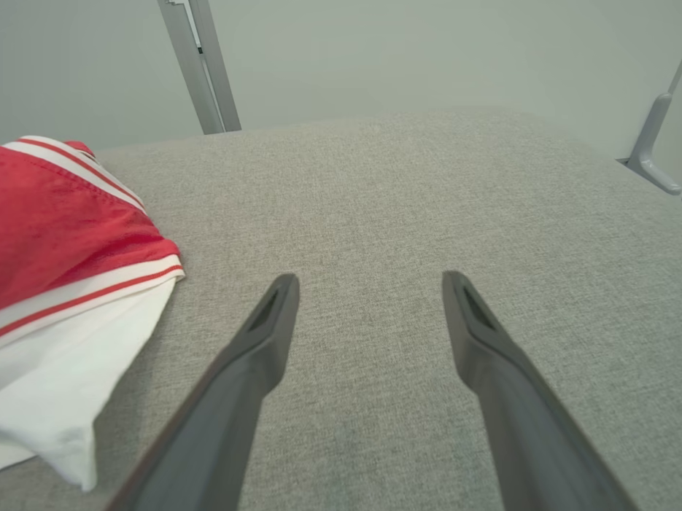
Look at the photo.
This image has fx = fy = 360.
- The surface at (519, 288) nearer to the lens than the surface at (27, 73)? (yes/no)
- Yes.
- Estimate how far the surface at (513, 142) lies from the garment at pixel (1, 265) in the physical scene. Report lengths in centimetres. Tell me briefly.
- The straight-line distance between the garment at pixel (1, 265) and the surface at (513, 142) is 39.5 centimetres.
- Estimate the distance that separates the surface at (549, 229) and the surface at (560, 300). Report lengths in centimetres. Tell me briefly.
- The real-world distance between the surface at (549, 229) and the surface at (560, 300) is approximately 6.5 centimetres.
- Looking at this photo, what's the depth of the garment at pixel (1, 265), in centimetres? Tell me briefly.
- From the viewpoint of this photo, the garment at pixel (1, 265) is 17.7 centimetres away.
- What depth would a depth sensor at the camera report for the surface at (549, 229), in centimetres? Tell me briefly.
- The estimated depth of the surface at (549, 229) from the camera is 23.9 centimetres.
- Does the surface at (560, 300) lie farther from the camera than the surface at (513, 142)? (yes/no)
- No.
